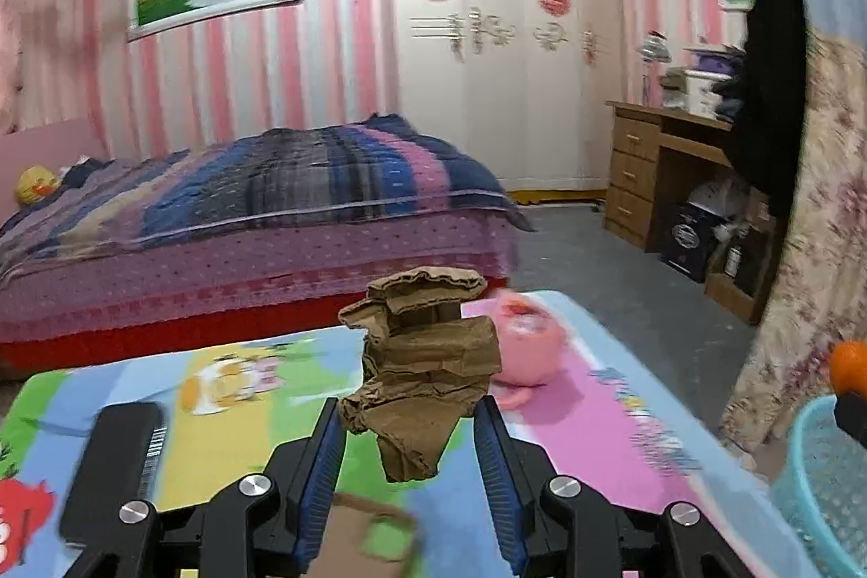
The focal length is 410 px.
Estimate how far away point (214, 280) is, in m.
1.01
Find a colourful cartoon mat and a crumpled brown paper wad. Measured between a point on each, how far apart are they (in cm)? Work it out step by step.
Colourful cartoon mat: pixel (208, 438), depth: about 31.1 cm
Crumpled brown paper wad: pixel (425, 367), depth: about 11.8 cm
Gap across the image: about 19.8 cm
Depth gap = 31.1 - 11.8 = 19.3 cm
Distance = sqrt(gap across the image^2 + depth gap^2) = sqrt(19.8^2 + 19.3^2) = 27.7 cm
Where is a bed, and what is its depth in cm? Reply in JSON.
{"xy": [248, 230], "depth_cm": 97.4}
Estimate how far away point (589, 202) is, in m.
2.58
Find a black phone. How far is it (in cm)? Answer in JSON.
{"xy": [115, 471], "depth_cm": 25.2}
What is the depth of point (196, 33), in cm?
212.1
